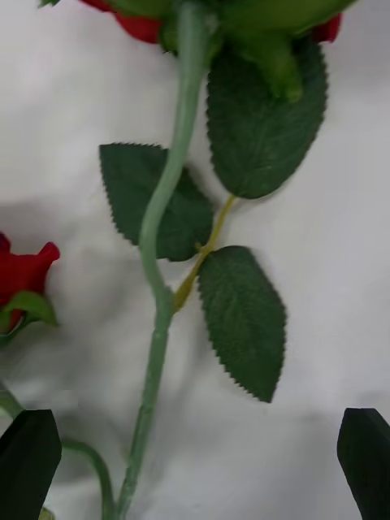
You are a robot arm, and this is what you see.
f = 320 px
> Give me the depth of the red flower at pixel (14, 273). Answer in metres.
0.125 m
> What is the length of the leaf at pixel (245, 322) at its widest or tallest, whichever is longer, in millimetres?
58 mm
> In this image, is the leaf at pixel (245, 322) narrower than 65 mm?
Yes
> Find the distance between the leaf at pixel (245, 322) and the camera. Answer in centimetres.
11.1 cm
